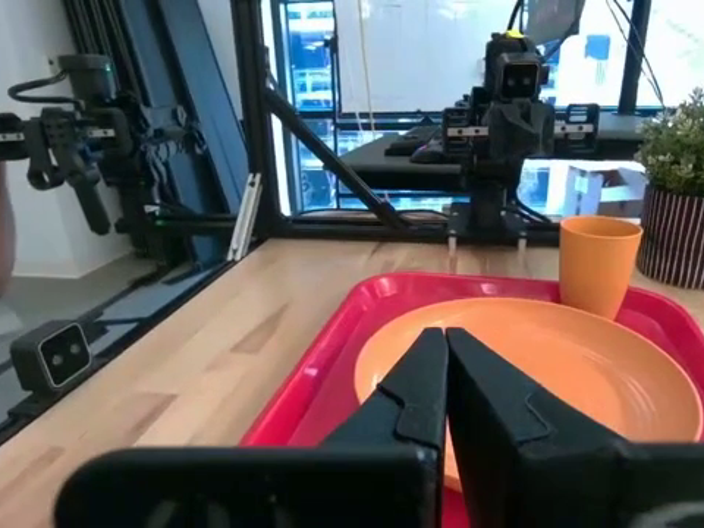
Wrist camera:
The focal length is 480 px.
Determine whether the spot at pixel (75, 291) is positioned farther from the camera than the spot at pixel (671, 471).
yes
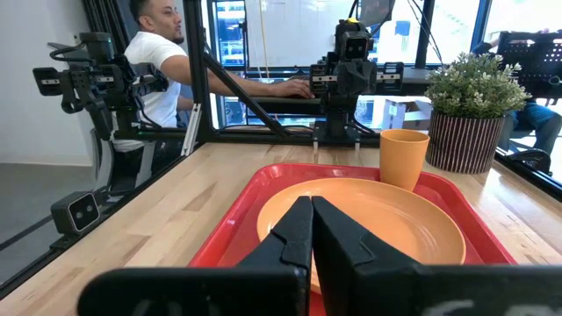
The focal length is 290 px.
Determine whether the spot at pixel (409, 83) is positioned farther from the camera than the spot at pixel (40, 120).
no
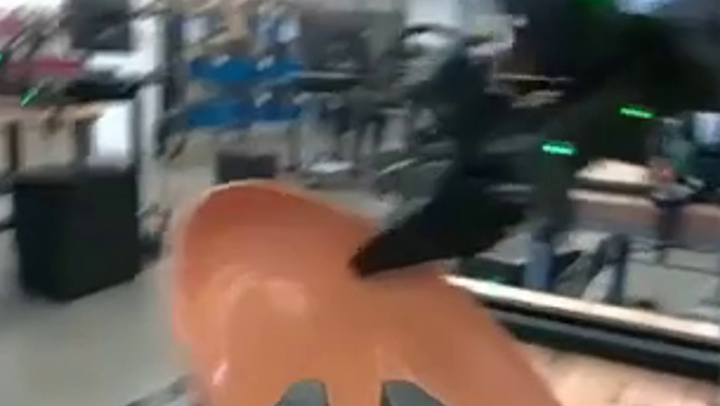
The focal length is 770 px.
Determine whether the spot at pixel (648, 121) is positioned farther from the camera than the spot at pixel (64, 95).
no
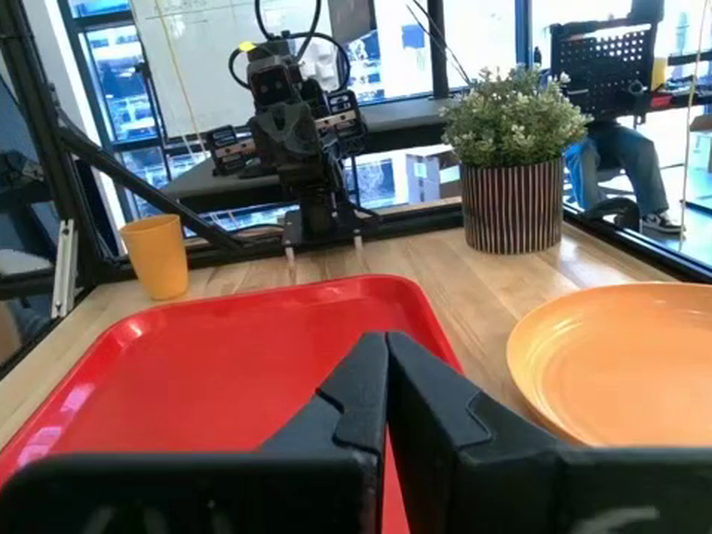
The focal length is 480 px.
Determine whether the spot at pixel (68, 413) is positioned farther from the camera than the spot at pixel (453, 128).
no
